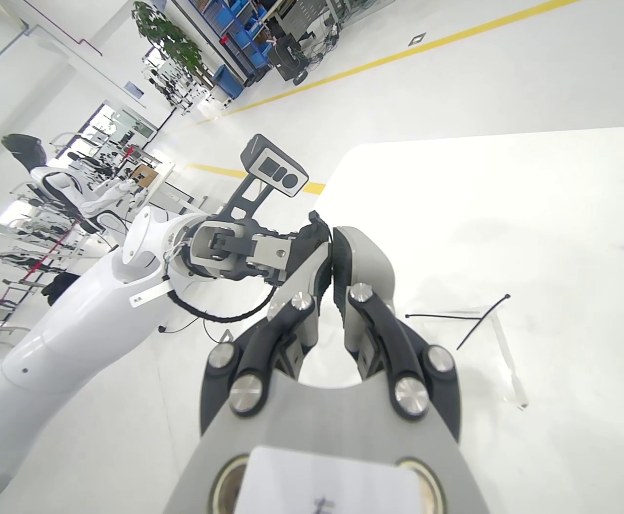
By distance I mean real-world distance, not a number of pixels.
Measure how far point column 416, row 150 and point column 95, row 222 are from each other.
9.6 ft.
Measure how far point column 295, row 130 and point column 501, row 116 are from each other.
6.6 ft.
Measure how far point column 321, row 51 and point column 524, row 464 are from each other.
13.9 ft.
